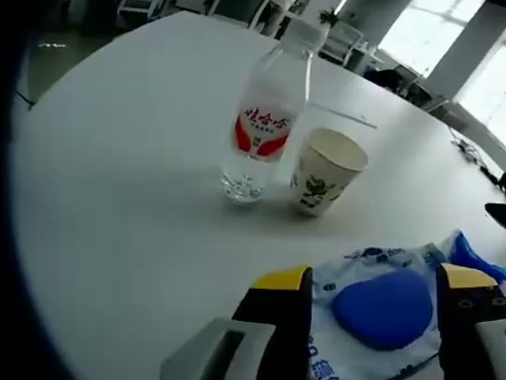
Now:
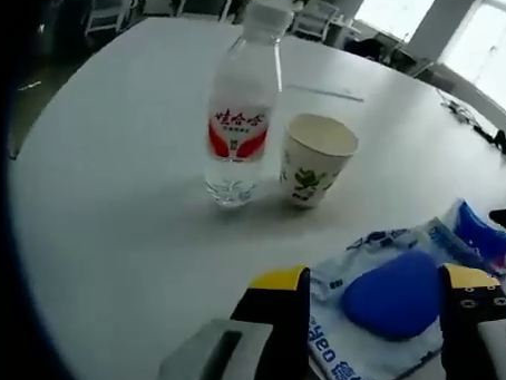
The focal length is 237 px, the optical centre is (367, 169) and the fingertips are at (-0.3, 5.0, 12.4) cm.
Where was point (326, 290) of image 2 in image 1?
[319, 290]
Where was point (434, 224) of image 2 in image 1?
[429, 249]
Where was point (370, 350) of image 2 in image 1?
[356, 356]
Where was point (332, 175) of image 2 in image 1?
[340, 187]
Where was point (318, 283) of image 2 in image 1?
[314, 284]
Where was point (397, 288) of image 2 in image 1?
[387, 300]
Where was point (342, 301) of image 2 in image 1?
[333, 303]
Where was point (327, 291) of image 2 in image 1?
[320, 291]
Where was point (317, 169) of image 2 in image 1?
[327, 180]
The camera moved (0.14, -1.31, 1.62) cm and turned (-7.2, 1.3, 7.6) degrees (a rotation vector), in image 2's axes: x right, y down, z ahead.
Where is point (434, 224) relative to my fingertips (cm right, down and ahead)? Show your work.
Match in image 1: (429, 249)
Lens distortion: too large to triangulate
Estimated depth ≈ 27.3 cm
Right of the camera ≈ 8.0 cm
Down from the camera ≈ 6.7 cm
From the fingertips = (right, down, depth) - fingertips = (8.0, 6.7, 27.3) - (-0.3, 5.0, 12.4) = (8.3, 1.7, 14.9) cm
Between the fingers? no
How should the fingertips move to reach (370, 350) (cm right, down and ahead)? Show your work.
Match in image 1: (356, 356)
Lens distortion: large, but it has little effect on this depth
With the camera's turn undone = (356, 356) rotated by (7.2, -1.3, -7.6) degrees = (373, 312)
Parallax in y = 312 - 350 = -38 px
Pixels from centre = 312 - 169 = 143 px
Depth = (focal length · move down - pixels from centre · move ahead) / parallax = (237 · (-1.31) - 143 · 1.62) / (-38) = (-310.47 - 231.66) / (-38) = -542.13 / (-38) = 14.3 cm
Right of the camera ≈ 0.2 cm
Down from the camera ≈ 14.0 cm
From the fingertips = (right, down, depth) - fingertips = (0.2, 14.0, 14.3) - (-0.3, 5.0, 12.4) = (0.5, 9.0, 1.9) cm
Between the fingers? no
